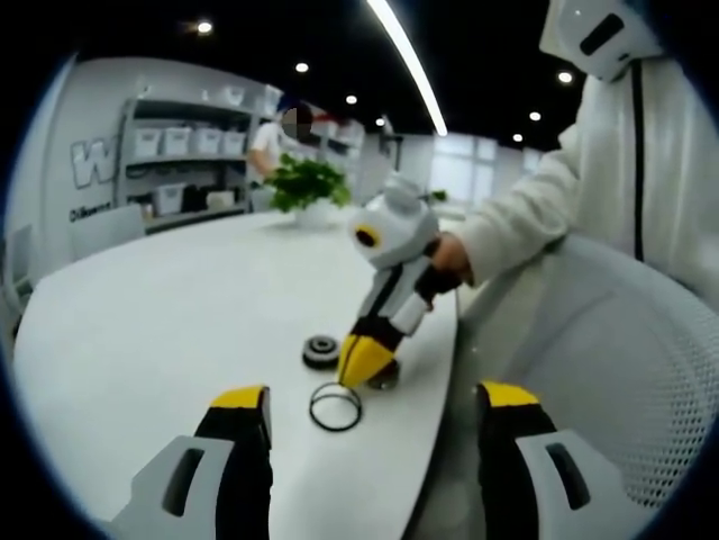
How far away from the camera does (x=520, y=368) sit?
190 millimetres

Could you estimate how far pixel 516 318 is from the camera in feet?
0.813

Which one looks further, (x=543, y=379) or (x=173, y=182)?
(x=173, y=182)

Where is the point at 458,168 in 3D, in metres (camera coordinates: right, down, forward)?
(1.864, -2.206, 4.269)

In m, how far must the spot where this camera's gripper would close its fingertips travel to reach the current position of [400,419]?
0.100

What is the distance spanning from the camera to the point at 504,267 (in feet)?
0.852

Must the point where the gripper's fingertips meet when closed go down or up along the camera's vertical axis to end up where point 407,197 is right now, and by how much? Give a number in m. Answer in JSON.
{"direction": "up", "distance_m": 0.130}

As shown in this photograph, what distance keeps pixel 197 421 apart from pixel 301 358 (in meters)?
0.137

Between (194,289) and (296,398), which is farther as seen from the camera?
(194,289)

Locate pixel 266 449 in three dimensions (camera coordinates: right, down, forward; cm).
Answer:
(-4.1, 7.0, 7.2)

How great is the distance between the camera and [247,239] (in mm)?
719

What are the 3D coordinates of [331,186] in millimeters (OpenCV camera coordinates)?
(-133, -336, 841)

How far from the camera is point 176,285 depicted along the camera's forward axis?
36.1 cm

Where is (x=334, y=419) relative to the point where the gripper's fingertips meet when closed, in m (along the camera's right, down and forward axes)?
(-0.032, 0.065, 0.063)

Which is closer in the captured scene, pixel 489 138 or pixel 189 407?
pixel 189 407

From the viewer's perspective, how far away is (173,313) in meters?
0.278

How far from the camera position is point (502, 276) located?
0.326m

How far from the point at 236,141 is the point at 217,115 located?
43.0cm

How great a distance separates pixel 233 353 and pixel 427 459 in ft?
0.750

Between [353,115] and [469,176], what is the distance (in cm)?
266.6

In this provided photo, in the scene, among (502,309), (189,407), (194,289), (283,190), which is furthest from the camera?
(283,190)

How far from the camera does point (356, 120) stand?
4.155 m

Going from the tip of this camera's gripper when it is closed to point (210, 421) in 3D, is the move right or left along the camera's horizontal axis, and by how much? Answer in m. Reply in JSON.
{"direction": "left", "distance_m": 0.064}

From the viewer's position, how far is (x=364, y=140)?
4525mm

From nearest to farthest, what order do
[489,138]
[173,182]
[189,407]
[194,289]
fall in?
[189,407] < [194,289] < [173,182] < [489,138]

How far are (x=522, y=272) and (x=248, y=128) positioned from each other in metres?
2.942

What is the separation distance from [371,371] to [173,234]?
40.44 inches
